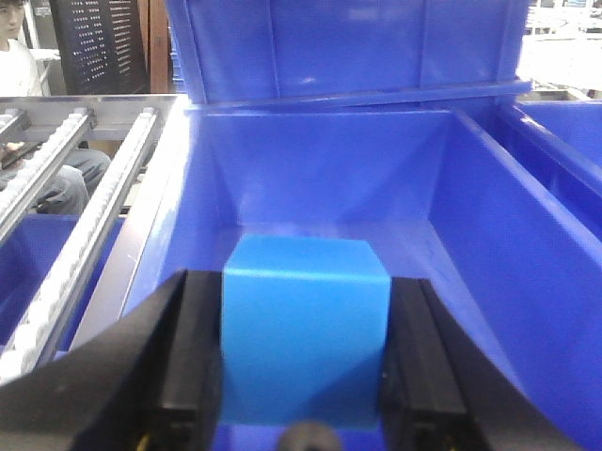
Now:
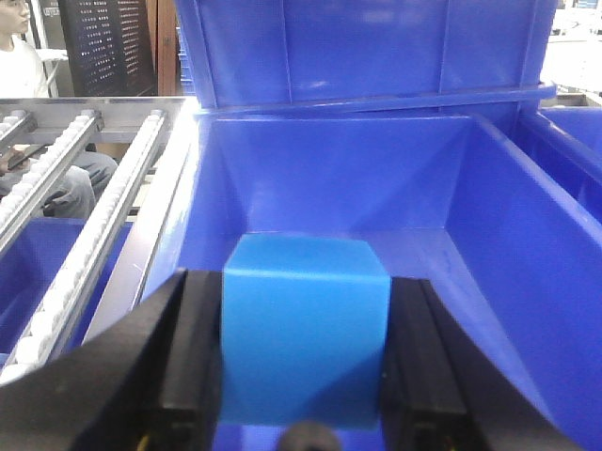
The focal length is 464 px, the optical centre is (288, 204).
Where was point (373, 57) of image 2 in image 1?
[357, 54]
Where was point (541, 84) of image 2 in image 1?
[517, 79]
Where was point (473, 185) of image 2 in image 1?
[453, 176]
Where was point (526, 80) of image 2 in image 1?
[503, 75]
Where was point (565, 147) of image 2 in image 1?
[540, 138]
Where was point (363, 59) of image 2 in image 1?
[348, 56]
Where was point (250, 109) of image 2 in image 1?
[239, 104]
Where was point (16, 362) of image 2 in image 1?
[14, 348]
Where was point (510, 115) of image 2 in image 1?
[488, 109]
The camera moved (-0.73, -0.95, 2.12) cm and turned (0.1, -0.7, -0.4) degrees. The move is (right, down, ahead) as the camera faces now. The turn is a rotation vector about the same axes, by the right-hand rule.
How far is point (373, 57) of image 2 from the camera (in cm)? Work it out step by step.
Match in image 1: (357, 54)
Lens distortion: small
With the camera's turn undone = (357, 54) rotated by (-0.1, 0.7, 0.4) degrees = (364, 55)
Shift in x = 364 − 373 = -9 px, too small to triangulate
Estimated depth ≈ 56.3 cm
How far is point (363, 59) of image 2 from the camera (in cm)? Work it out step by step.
Match in image 1: (348, 56)
Lens distortion: small
With the camera's turn undone = (348, 56) rotated by (-0.1, 0.7, 0.4) degrees = (355, 57)
Shift in x = 355 − 363 = -8 px, too small to triangulate
Estimated depth ≈ 56.4 cm
